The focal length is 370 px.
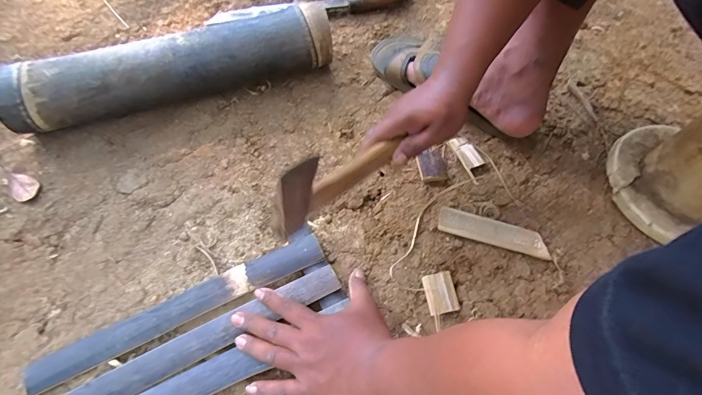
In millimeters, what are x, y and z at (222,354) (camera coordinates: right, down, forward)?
(-145, 176, 412)

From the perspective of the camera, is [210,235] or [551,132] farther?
[551,132]

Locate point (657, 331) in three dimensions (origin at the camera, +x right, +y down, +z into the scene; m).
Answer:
(0.103, 0.045, 0.126)

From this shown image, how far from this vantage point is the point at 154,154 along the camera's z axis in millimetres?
547

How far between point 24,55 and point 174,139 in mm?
356

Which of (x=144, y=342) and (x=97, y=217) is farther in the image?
(x=97, y=217)

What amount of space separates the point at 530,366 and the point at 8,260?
1.965ft

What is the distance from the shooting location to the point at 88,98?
513 mm

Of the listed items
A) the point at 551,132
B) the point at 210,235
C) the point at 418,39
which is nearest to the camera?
the point at 210,235

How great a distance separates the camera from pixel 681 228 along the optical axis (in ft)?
1.610

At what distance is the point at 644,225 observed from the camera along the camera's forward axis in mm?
506

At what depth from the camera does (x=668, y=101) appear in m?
0.623

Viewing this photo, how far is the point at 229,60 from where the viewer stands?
53.9 centimetres

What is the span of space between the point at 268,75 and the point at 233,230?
0.255 meters

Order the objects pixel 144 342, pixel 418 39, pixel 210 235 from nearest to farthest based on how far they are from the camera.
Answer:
pixel 144 342
pixel 210 235
pixel 418 39

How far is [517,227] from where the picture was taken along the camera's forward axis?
1.664 ft

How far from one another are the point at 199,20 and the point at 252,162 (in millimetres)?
337

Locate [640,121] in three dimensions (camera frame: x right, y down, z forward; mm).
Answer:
(455, -119, 597)

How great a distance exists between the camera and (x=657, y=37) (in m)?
0.705

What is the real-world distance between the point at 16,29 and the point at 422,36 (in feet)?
2.445

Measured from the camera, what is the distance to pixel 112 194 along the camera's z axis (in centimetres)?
51.2

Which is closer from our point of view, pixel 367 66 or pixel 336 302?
pixel 336 302

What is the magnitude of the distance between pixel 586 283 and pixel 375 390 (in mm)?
329
